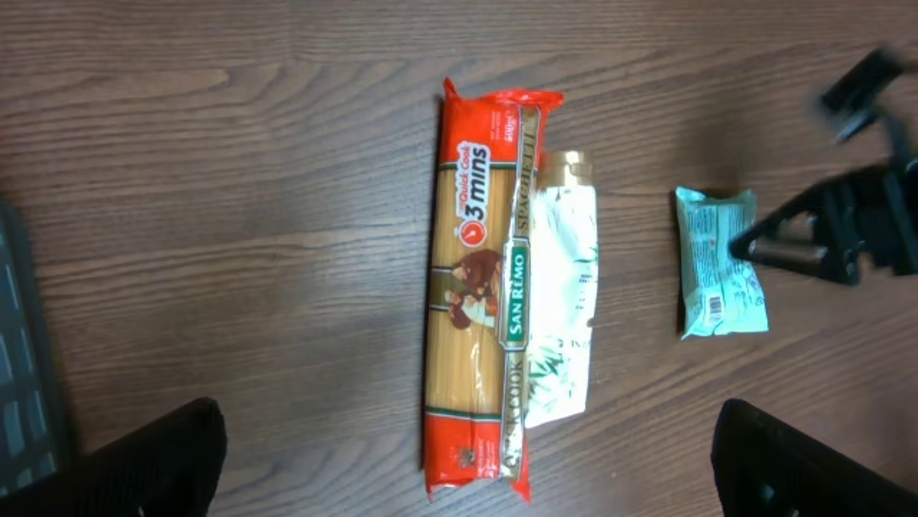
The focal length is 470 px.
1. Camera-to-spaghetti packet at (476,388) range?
0.336 meters
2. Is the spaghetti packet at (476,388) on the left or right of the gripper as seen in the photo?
right
